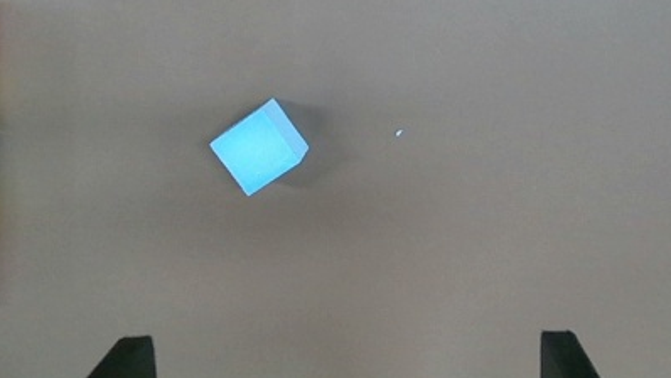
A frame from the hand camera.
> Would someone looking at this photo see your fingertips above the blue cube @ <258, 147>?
No.
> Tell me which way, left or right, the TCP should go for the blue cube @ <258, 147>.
The blue cube @ <258, 147> is positioned to the gripper's left.
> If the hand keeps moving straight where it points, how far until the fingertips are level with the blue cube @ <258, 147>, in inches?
Counting only the direction the gripper points, the blue cube @ <258, 147> is ahead of the jaw tips by 16.7 in.
